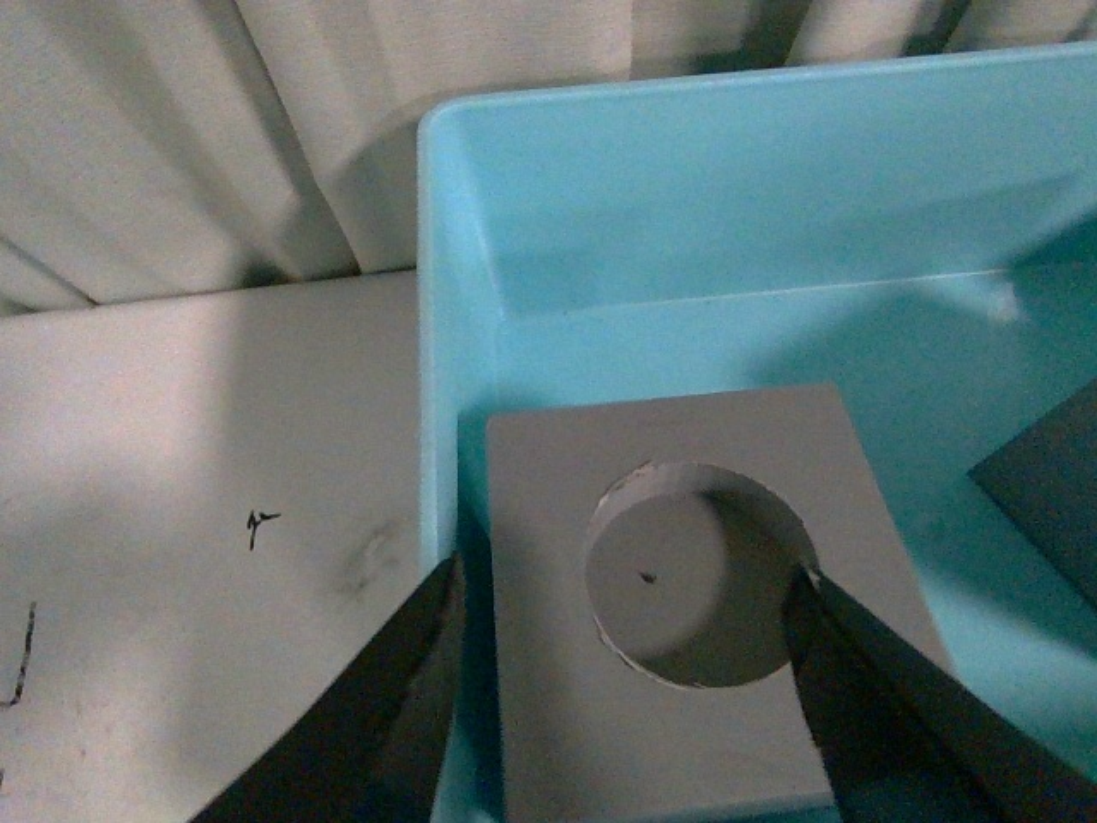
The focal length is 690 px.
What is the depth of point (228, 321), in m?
0.30
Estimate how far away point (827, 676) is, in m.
0.09
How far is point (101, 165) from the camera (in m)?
0.23
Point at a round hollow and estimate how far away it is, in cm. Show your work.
Position in the image: (695, 556)
Edge pixels: (662, 681), (725, 471)
Apparent size = sqrt((725 - 662)**2 + (681 - 471)**2) = 219 px
Physical size ~ 5.2 cm
Depth = focal length * physical size / apparent size = 690 * 5.2 / 219 = 16.4 cm
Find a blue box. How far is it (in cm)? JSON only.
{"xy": [875, 230], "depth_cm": 26.4}
